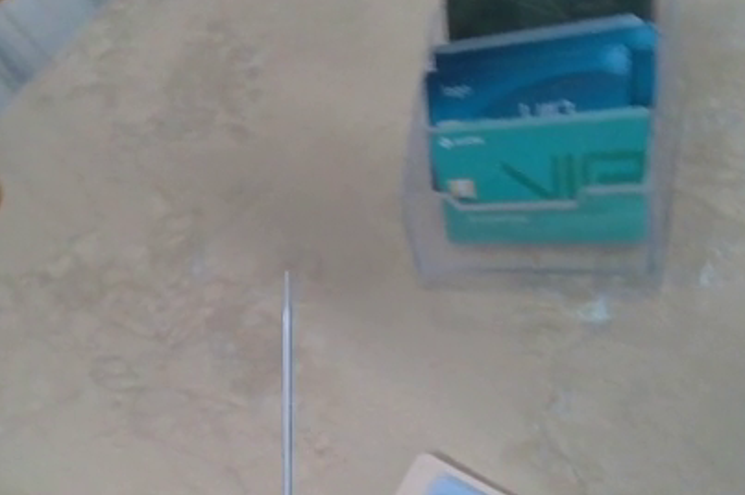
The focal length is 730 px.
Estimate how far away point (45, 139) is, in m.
0.58
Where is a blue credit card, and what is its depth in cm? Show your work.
Position in the image: (588, 80)
Opposite edges: (425, 95), (631, 75)
Apparent size = √((631 - 425)² + (95 - 75)²) = 207 px
Actual size ≈ 8.6 cm
Distance from the camera = focal length · actual size / apparent size = 730 · 8.6 / 207 = 30.3 cm
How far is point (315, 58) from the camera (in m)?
0.47
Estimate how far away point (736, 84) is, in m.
0.33
